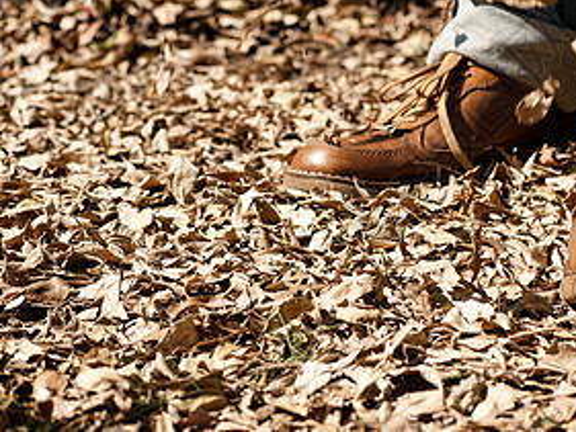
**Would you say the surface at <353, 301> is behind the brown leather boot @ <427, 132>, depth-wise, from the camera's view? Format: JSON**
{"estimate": false}

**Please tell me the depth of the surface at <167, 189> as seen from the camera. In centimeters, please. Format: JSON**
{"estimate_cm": 104.8}

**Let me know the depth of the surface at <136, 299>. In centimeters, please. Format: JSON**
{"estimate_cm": 88.7}

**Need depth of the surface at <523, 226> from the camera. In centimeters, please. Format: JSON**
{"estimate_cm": 97.5}

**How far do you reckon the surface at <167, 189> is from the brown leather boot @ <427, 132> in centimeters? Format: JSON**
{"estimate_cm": 19.7}

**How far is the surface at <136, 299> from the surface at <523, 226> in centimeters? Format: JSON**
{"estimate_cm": 26.1}

